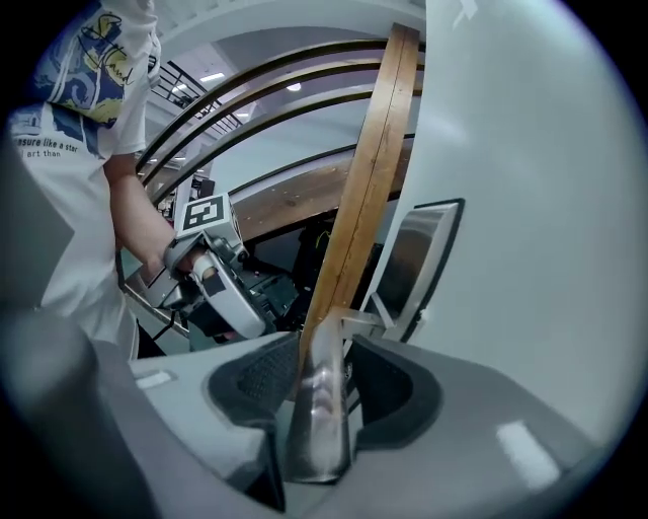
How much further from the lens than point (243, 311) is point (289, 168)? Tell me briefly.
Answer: 162.1 centimeters behind.
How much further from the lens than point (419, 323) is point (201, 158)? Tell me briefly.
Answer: 38.8 centimeters behind.
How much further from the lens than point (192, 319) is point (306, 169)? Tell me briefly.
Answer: 160.5 centimeters behind.
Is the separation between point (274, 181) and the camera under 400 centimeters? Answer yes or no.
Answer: Yes
